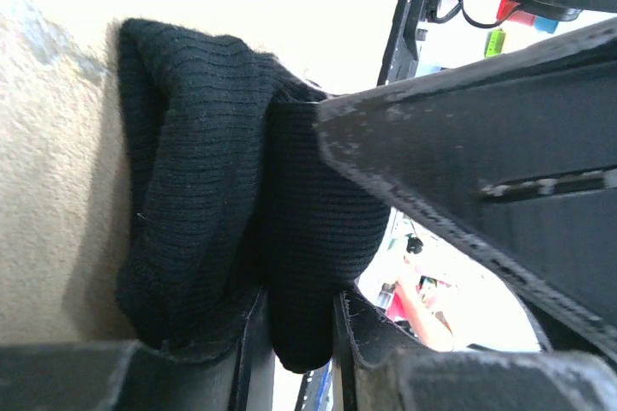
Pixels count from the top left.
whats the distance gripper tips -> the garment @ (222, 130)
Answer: around 82 mm
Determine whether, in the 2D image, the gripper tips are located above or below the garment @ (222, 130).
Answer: below
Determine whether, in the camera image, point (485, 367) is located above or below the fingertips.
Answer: below
